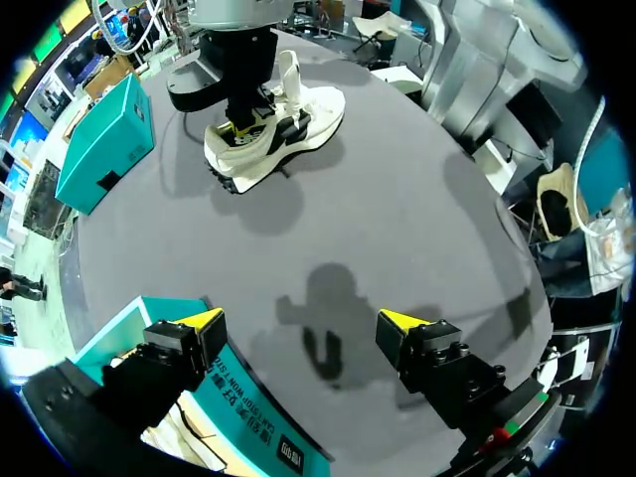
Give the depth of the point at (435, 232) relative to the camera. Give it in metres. 0.31m
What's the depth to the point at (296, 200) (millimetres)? 332mm
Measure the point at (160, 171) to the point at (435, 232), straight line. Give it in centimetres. 56cm
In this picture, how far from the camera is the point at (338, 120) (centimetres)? 35cm
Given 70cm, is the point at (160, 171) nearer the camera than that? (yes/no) yes
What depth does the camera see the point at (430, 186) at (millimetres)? 338mm
